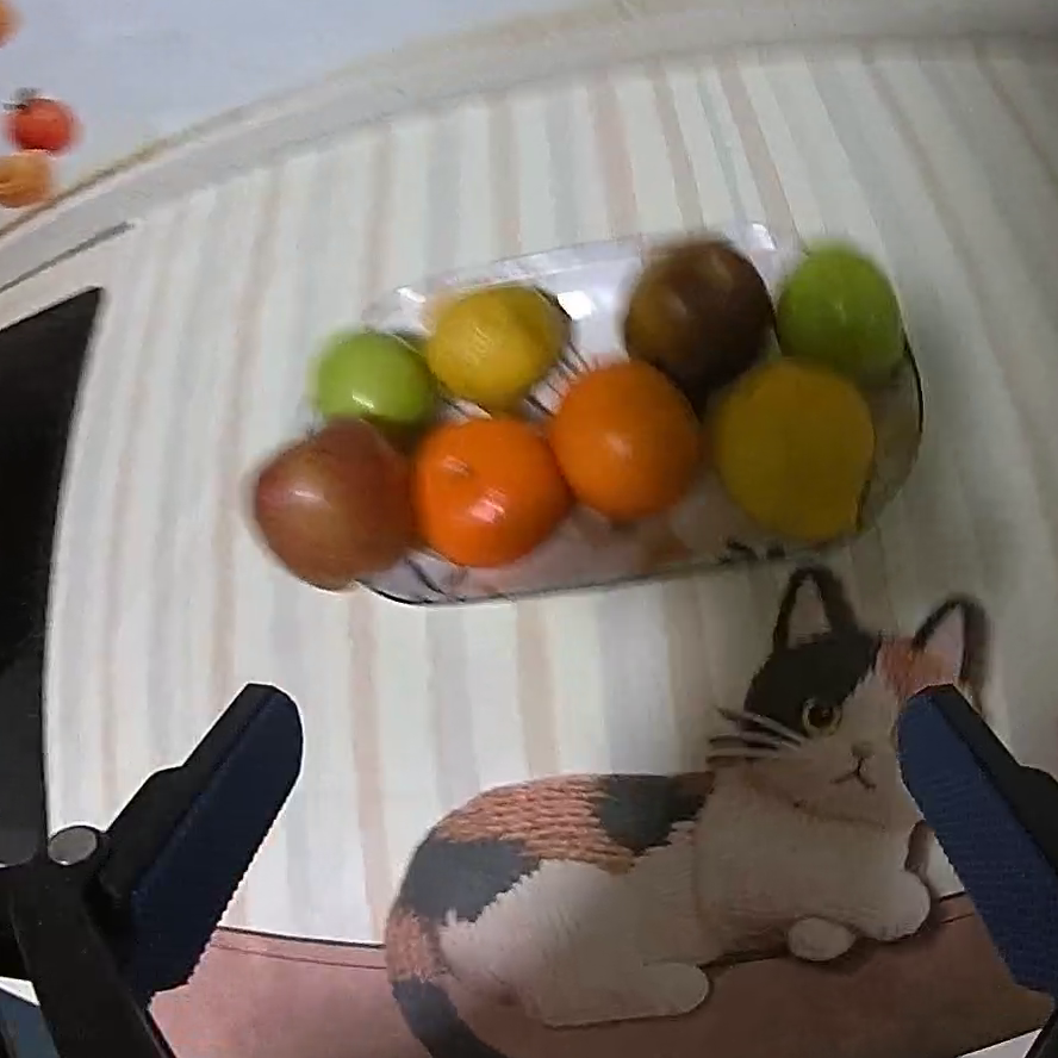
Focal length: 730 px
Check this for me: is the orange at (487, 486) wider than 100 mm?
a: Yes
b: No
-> b
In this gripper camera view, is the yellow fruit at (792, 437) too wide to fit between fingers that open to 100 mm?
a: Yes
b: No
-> b
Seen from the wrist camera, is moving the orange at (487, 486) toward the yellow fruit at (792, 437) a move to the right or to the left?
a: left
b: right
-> b
